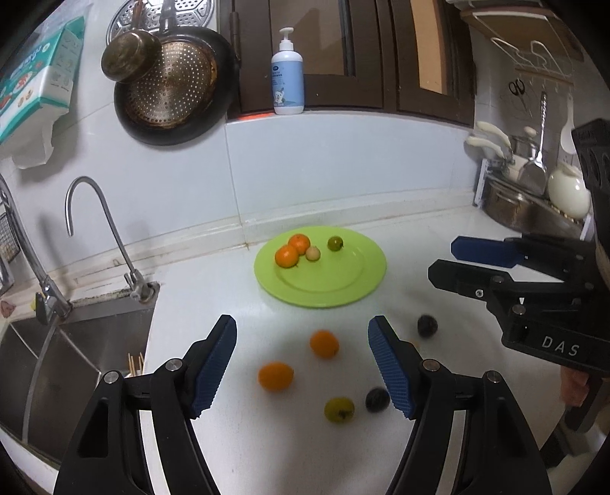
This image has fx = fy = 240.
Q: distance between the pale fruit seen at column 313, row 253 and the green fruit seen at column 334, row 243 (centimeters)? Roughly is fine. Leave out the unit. 5
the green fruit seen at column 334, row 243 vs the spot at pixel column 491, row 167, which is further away spot at pixel column 491, row 167
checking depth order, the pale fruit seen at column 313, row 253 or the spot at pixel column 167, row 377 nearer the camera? spot at pixel column 167, row 377
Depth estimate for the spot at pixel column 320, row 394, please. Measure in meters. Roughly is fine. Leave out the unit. 0.22
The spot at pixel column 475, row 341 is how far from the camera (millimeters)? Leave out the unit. 243
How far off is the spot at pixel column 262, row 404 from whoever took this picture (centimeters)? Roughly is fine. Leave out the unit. 21
